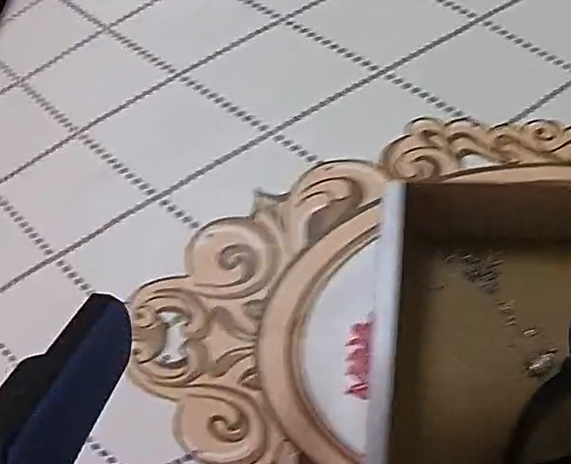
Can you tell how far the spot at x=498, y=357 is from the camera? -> 0.215 metres.
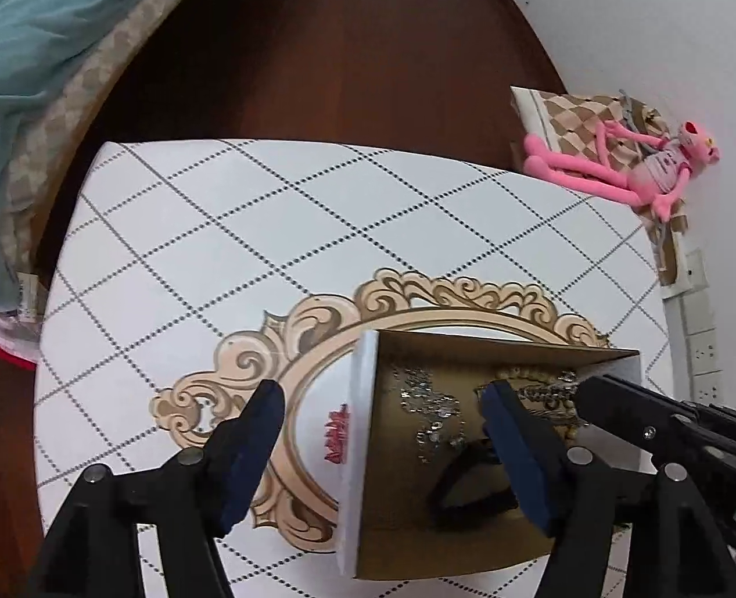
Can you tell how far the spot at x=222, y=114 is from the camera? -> 0.795 metres.
